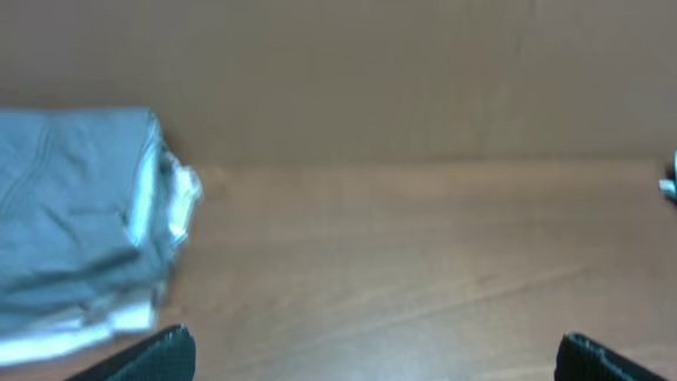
Q: how far are the fingertips from the grey garment @ (x=74, y=258)?
Options: 26 in | 14 in
14 in
